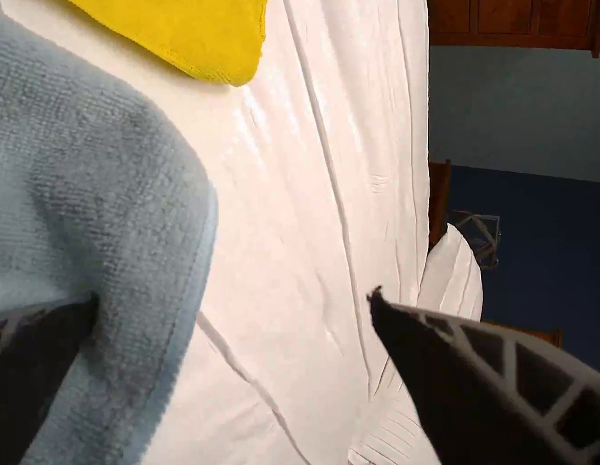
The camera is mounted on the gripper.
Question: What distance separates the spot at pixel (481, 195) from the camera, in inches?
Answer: roughly 100.0 inches

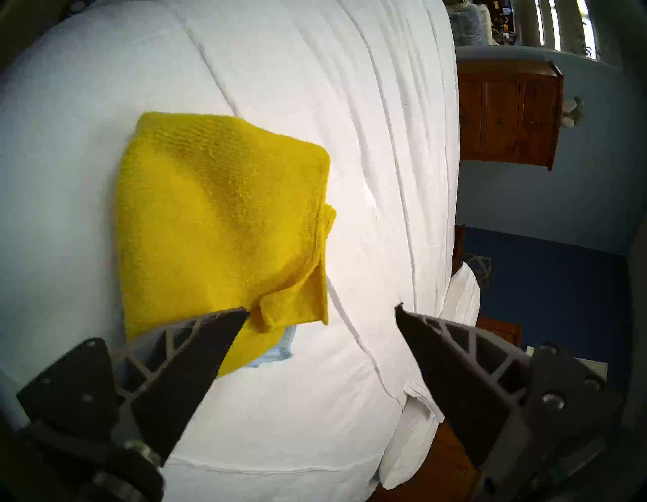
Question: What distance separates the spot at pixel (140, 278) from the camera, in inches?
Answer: roughly 3.9 inches

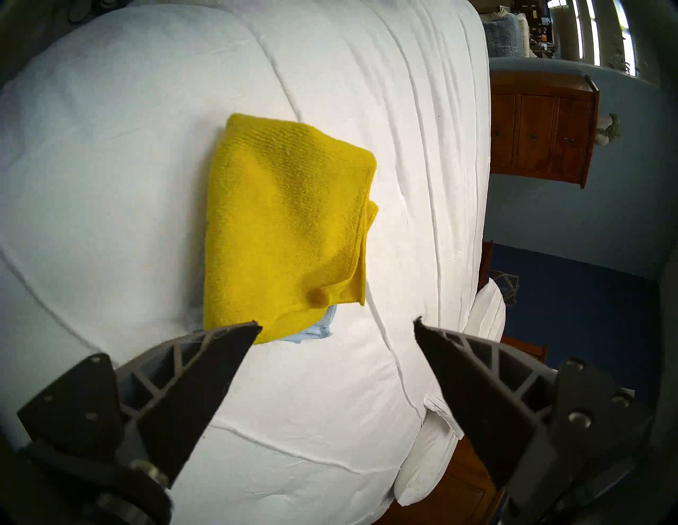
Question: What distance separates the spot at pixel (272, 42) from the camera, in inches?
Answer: roughly 7.3 inches

